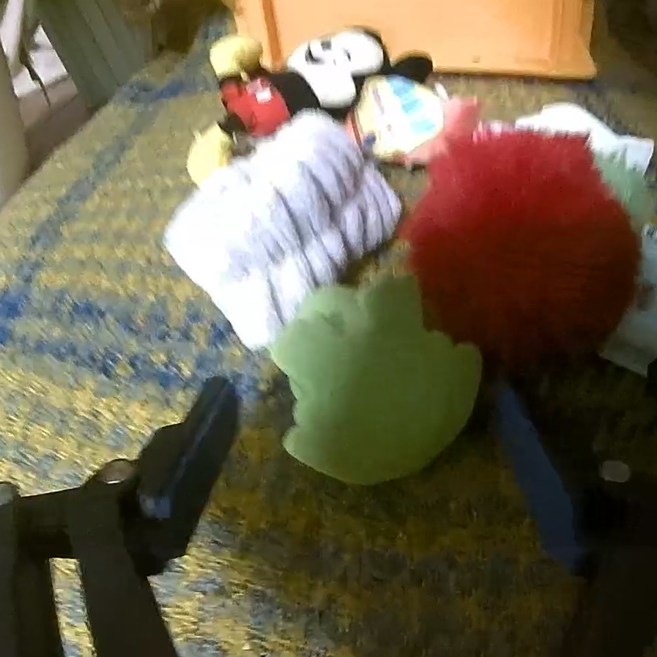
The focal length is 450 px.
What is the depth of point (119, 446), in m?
0.129
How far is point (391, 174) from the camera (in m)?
0.223
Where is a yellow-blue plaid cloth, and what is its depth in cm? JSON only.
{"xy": [27, 354], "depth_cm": 15.8}
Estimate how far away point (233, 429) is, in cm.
10.0
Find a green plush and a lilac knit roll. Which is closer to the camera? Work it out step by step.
Green plush: pixel (380, 389), depth: about 10.8 cm
Lilac knit roll: pixel (284, 222), depth: about 13.1 cm
Compare the depths: 10.8 < 13.1
Closer to the camera: green plush
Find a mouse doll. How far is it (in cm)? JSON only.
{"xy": [314, 81], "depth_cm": 24.6}
